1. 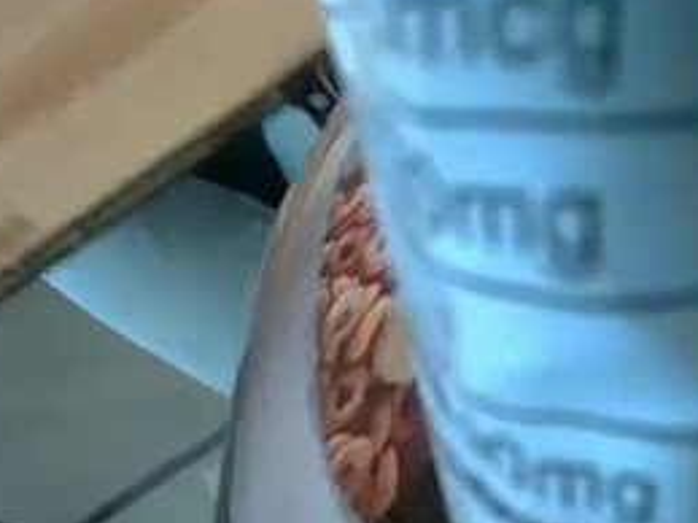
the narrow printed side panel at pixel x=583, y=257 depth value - 50 mm
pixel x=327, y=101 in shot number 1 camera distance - 469 mm
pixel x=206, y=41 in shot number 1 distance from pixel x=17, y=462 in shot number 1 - 1792 mm
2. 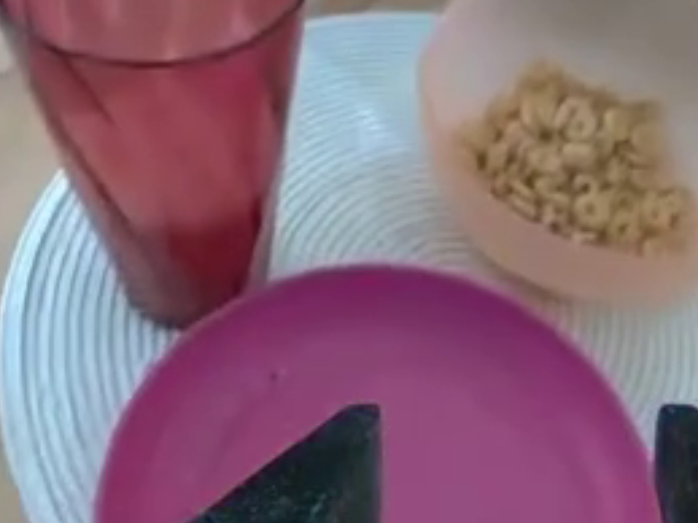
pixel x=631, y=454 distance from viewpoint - 315 mm
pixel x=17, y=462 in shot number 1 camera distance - 2009 mm
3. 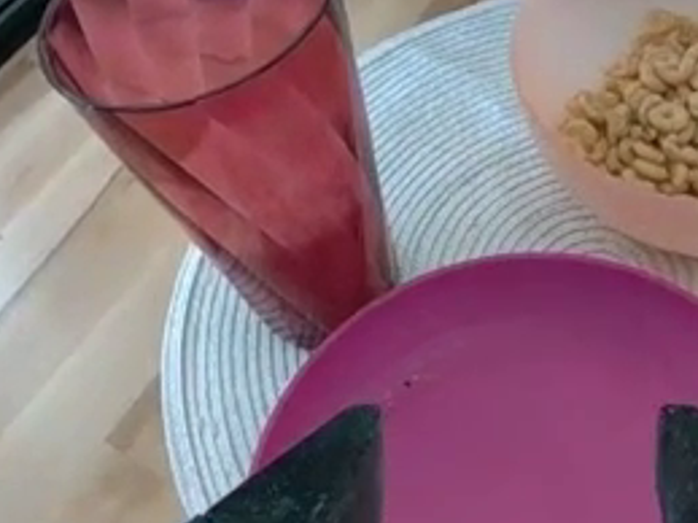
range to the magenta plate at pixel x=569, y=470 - 306 mm
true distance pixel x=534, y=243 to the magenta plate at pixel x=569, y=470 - 104 mm
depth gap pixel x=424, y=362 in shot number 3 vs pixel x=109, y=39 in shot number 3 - 57 mm
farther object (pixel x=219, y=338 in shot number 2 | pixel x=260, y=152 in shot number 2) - Pixel x=219, y=338 in shot number 2
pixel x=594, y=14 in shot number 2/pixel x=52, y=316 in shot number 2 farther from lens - Pixel x=594, y=14 in shot number 2
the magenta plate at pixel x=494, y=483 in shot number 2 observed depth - 326 mm
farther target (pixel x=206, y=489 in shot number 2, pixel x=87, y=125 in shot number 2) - Pixel x=206, y=489 in shot number 2
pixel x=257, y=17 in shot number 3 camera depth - 305 mm
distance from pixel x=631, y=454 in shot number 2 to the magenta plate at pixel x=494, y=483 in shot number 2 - 53 mm
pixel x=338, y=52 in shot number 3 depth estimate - 263 mm
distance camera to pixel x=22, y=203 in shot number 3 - 464 mm
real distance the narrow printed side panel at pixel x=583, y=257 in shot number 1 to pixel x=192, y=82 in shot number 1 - 420 mm
